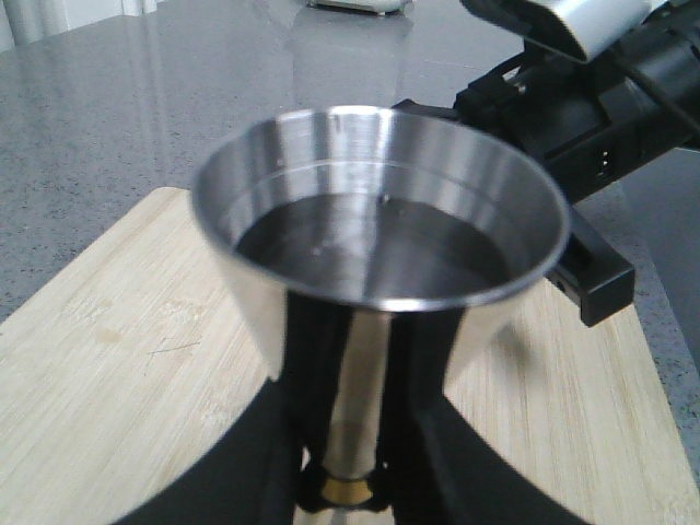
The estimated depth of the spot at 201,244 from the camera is 29 centimeters.
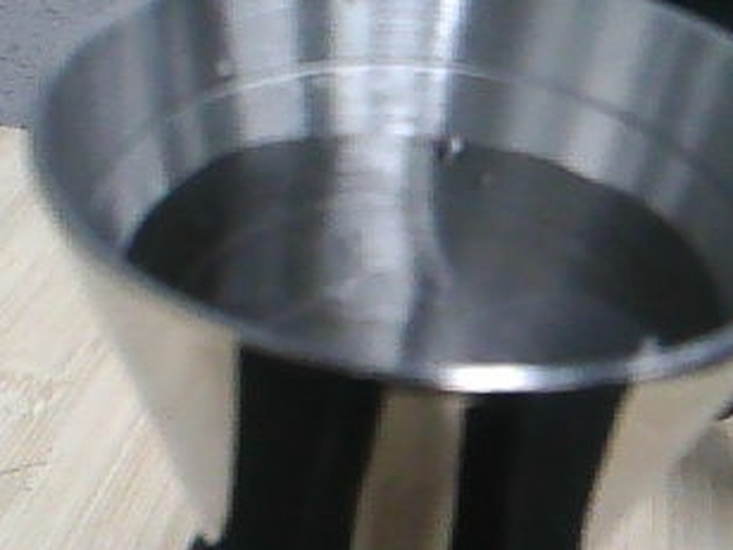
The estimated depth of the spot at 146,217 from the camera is 8 centimeters.
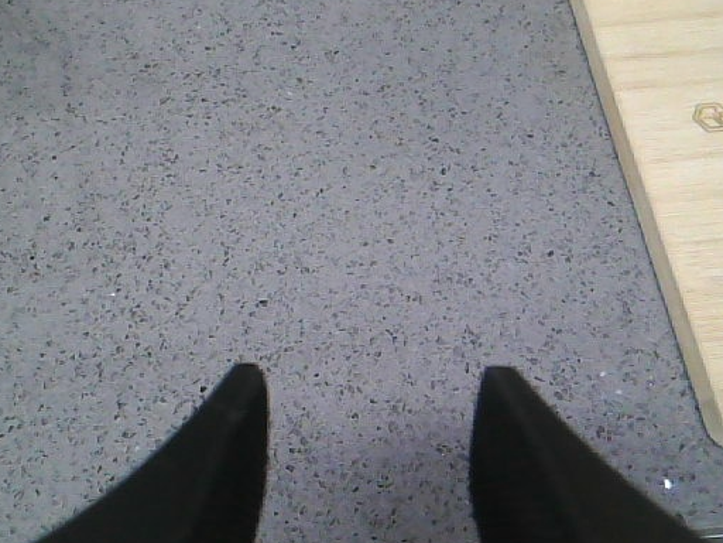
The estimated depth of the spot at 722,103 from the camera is 31 centimeters.
